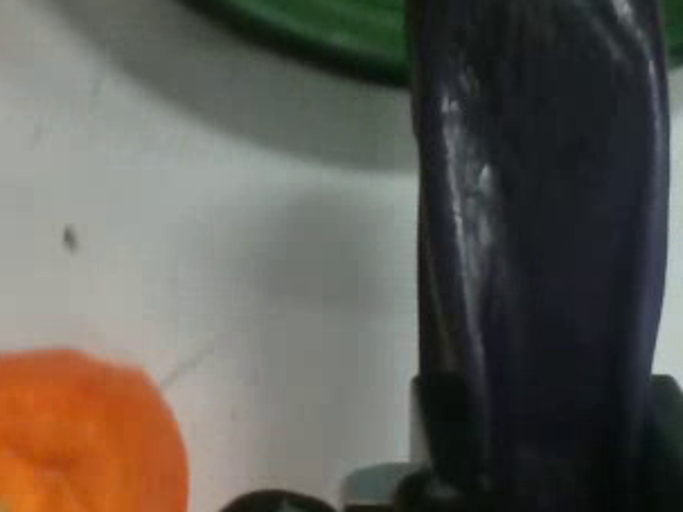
Please tell me the depth of the dark purple eggplant @ (537, 183) as seen from the camera. [inches] Return JSON.
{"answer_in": 6.6}
As seen in the photo, which lies farther from the camera: pixel (634, 12) or pixel (192, 190)? Return JSON.
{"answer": "pixel (192, 190)"}
Between the dark purple eggplant @ (537, 183) and pixel (343, 334), what's the distance? [inches] Return JSON.
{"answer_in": 5.3}
What's the depth of pixel (91, 497) in this frame? [inches] Return JSON.
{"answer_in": 9.6}
